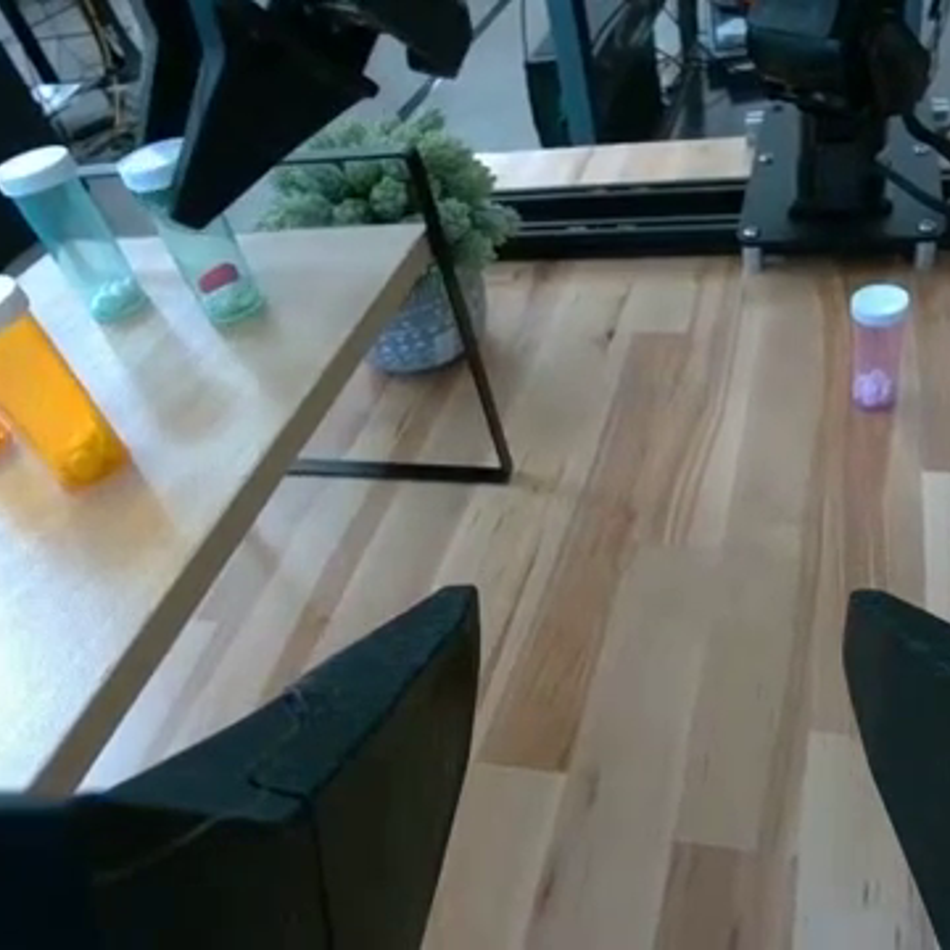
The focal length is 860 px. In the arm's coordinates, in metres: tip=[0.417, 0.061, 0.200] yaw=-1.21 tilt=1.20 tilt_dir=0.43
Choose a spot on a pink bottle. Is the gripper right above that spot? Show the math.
Pink bottle: pixel (880, 299)
Where the gripper would land: below the picture
Gap right in the picture ≈ 0.101 m
Gap up in the picture ≈ 0.298 m
Picture right, in the arm's axes = (cos(yaw), sin(yaw)) = (cos(-1.21), sin(-1.21)) = (0.353, -0.936)
Picture up, in the arm's axes = (-sin(yaw), cos(yaw)) = (0.936, 0.353)
Move = gap right * picture right + gap up * picture up = 0.101 * (0.353, -0.936) + 0.298 * (0.936, 0.353) = (0.315, 0.011) m
Goal = tip + move = (0.417, 0.061) + (0.315, 0.011) = (0.732, 0.072) m
Distance to move = sqrt(0.315^2 + 0.011^2) = 0.315 m
Lined up (within 0.02 m)? 0.315 >= 0.02, so no
